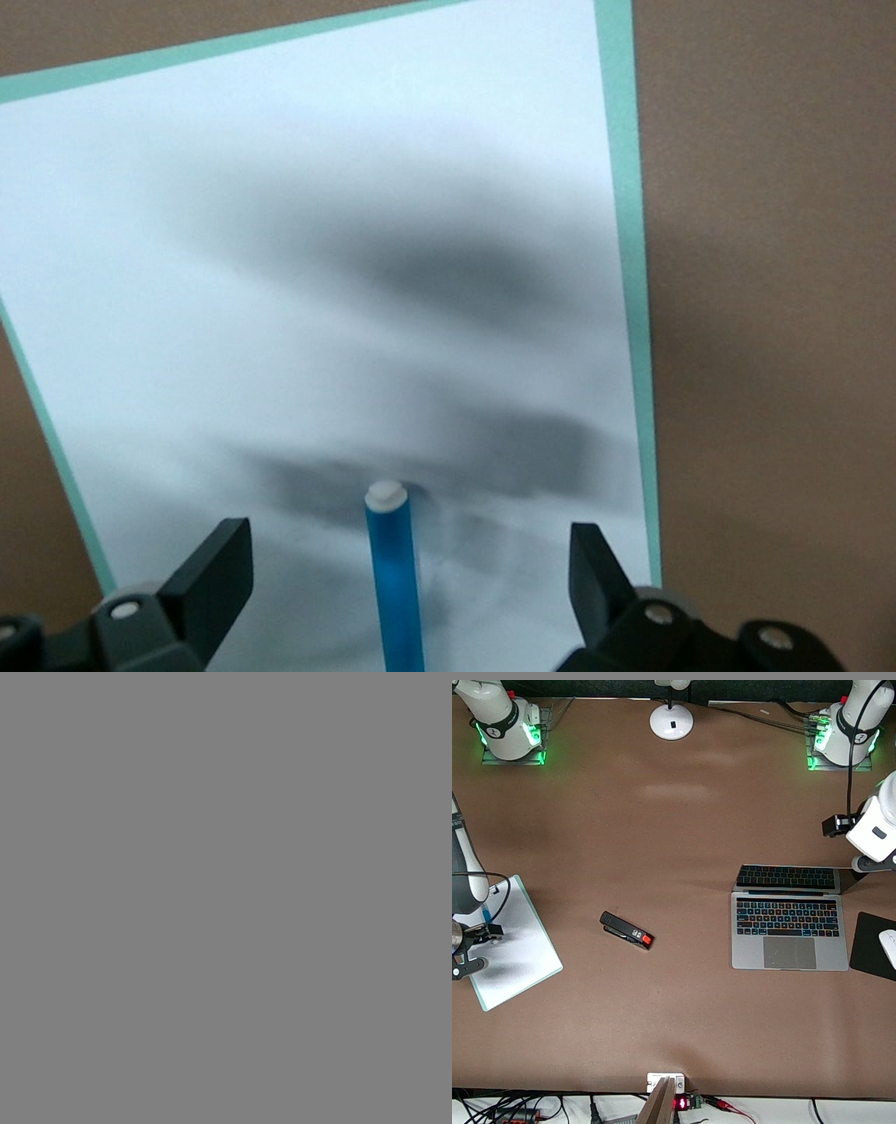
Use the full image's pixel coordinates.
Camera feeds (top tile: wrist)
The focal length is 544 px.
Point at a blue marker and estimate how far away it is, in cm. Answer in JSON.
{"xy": [393, 589], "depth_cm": 19.4}
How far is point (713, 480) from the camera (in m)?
0.194
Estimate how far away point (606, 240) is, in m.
0.173
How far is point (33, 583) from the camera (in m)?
0.221
